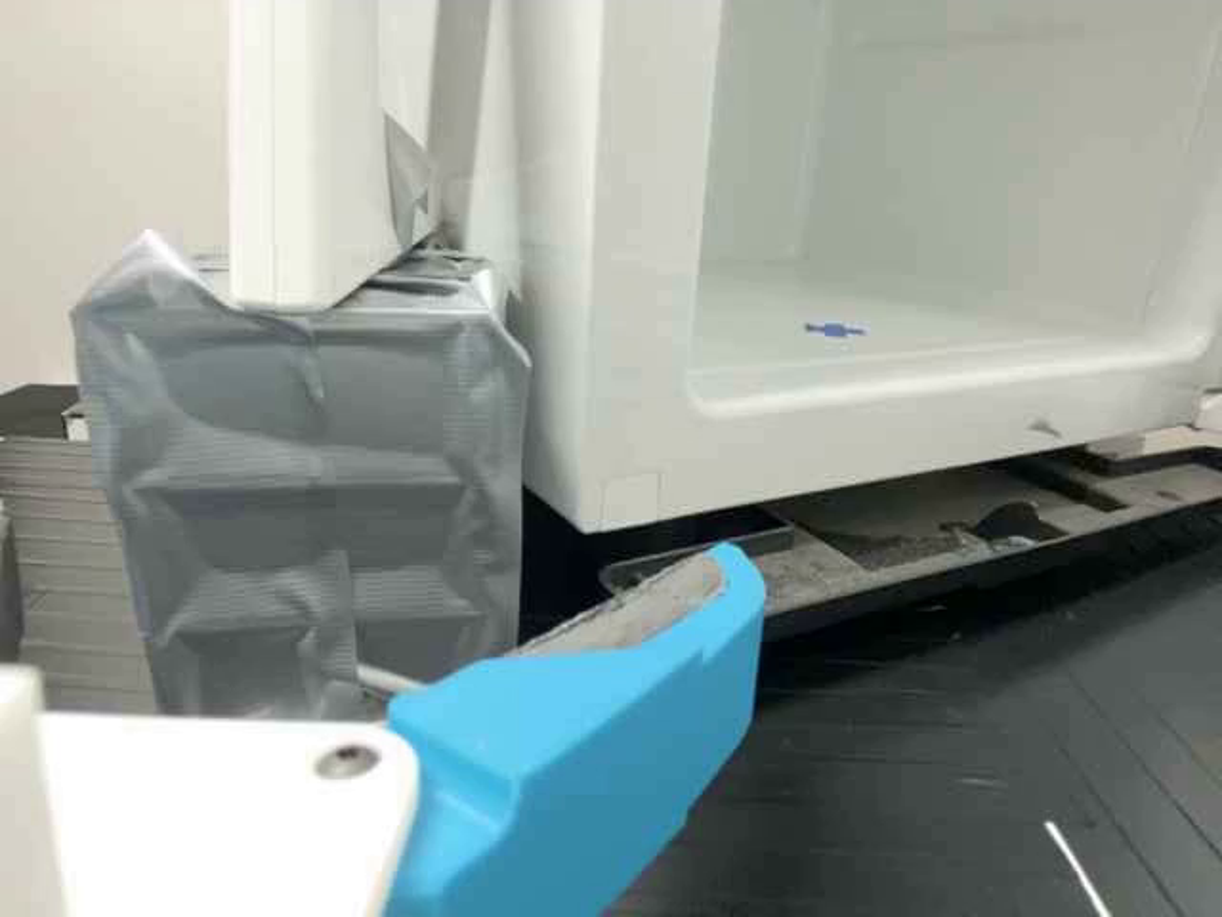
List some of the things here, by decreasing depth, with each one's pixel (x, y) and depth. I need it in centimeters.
1. white microwave: [751, 251]; 54.2 cm
2. gray taped block: [294, 499]; 18.7 cm

